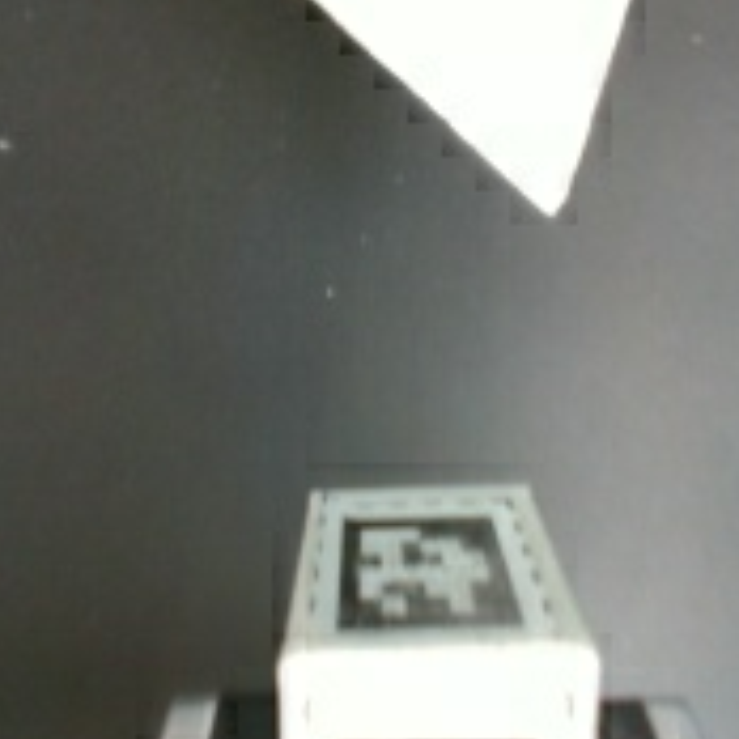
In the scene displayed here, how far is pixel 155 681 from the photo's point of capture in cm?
14.8

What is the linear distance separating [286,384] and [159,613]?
0.040 meters

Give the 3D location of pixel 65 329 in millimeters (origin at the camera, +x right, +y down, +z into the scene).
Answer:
(-61, -5, 137)

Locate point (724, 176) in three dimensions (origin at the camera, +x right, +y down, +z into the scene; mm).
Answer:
(73, -22, 137)

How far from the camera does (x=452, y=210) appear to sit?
0.137 meters

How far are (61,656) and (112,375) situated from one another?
38 mm

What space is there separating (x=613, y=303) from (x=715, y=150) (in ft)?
0.086

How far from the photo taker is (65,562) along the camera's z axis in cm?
14.4

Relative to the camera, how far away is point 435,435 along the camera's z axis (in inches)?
5.61

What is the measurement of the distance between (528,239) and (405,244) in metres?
0.025

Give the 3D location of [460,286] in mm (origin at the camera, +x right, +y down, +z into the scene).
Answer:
(19, -10, 139)

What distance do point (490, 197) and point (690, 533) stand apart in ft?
0.203

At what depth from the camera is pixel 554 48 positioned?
0.433 feet

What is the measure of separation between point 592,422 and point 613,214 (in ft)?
0.082

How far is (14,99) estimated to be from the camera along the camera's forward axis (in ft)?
0.432

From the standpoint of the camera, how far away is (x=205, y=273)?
5.39 inches

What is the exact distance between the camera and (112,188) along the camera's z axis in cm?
13.4

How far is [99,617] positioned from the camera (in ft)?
0.477
